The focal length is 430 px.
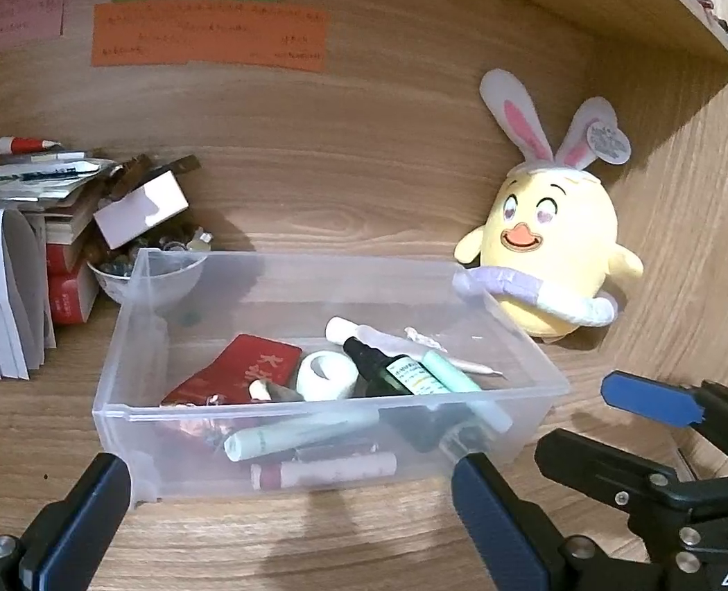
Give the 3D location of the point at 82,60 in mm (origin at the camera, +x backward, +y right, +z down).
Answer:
(-273, -232, -219)

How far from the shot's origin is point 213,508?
7.80 inches

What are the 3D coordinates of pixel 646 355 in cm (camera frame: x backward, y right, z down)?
(-37.8, 30.4, 5.2)

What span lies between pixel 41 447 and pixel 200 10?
0.366 meters

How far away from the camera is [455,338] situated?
1.251ft

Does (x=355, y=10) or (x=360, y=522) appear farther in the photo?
(x=355, y=10)

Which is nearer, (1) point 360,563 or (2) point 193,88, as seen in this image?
(1) point 360,563

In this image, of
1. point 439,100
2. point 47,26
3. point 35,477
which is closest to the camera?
point 35,477

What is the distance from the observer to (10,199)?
0.196 m

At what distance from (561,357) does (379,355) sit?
0.233 m

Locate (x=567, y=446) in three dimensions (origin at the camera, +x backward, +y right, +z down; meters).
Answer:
(-0.133, 0.075, 0.051)

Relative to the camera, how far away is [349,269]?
0.334 m

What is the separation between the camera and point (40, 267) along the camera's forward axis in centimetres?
24.5

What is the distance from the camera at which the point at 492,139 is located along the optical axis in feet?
1.447

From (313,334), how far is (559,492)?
0.767 feet

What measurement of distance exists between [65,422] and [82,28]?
13.05 inches

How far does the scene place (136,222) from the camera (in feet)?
0.970

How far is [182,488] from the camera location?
0.190 meters

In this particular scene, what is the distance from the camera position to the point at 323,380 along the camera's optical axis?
0.877 feet

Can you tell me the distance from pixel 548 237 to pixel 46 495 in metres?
0.434

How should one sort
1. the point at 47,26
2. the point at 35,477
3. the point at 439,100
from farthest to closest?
the point at 439,100 > the point at 47,26 > the point at 35,477

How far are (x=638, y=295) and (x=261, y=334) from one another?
0.386 metres

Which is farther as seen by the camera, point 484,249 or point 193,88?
point 484,249
